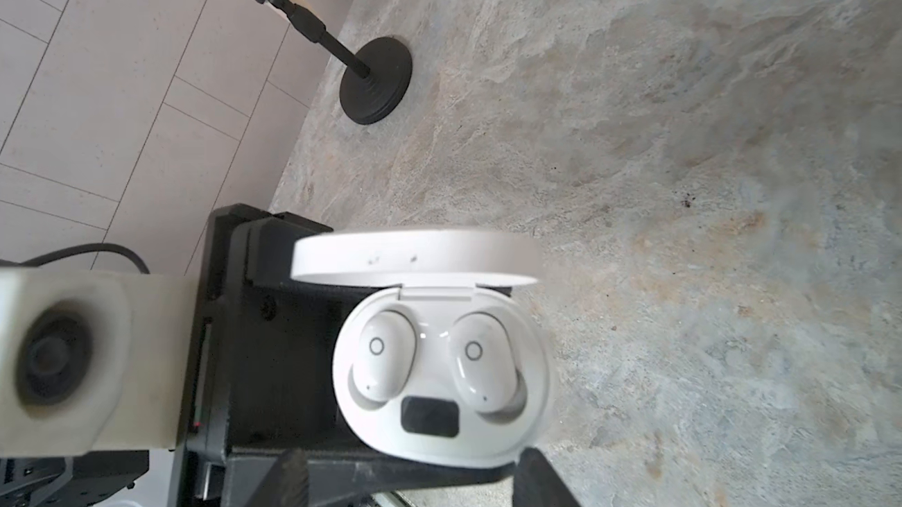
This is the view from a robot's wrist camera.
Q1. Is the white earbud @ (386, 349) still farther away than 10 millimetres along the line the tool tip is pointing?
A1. Yes

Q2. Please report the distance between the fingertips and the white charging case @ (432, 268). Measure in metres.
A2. About 0.038 metres

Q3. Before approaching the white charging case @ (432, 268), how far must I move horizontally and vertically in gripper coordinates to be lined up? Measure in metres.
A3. Right by 0.005 metres and up by 0.033 metres

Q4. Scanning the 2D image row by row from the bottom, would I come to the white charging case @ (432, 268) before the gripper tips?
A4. No

